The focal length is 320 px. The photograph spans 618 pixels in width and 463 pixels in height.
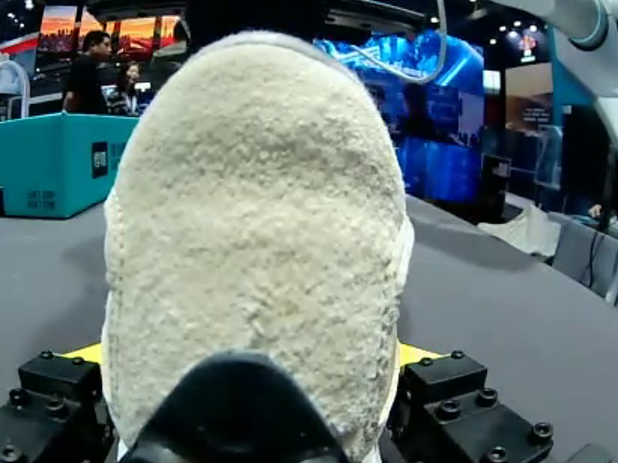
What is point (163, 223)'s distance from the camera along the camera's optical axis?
0.187 feet

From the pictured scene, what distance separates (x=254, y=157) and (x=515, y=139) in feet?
17.776

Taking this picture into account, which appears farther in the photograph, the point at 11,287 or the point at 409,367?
the point at 11,287

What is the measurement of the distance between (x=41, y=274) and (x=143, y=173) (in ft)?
0.748

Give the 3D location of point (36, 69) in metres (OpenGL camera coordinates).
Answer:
(-4.181, 2.594, -3.126)

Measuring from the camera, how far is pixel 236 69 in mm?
58

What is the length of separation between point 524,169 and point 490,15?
8.750 feet

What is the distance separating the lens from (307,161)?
0.061 m

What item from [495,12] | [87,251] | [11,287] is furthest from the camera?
[495,12]

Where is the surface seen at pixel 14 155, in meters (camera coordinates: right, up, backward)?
(-0.389, 0.103, -0.279)

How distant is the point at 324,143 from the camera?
0.062 m

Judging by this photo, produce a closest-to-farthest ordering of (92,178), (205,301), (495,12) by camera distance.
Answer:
(205,301)
(92,178)
(495,12)

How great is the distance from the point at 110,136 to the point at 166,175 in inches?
19.37

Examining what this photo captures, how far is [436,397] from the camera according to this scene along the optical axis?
0.221 ft

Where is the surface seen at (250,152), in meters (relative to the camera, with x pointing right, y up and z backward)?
(-0.011, 0.015, -0.059)

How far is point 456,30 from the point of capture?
3923 mm

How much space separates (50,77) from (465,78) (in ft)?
18.277

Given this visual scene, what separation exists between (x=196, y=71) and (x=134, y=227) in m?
0.036

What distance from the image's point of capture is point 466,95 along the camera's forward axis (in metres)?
2.434

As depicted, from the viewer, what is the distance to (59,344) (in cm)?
12.4

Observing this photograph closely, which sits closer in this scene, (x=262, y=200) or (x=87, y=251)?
(x=262, y=200)

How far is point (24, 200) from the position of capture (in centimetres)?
30.0

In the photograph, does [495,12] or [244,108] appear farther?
[495,12]
